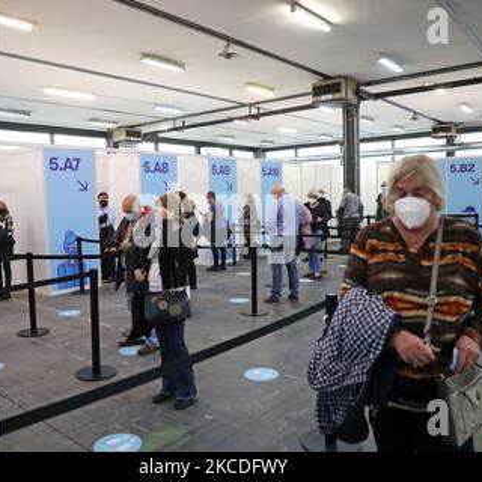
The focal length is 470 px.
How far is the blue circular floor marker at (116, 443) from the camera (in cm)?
279.5
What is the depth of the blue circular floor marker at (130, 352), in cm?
444.9
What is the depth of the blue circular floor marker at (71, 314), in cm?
594.9
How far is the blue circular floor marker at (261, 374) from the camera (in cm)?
383.6
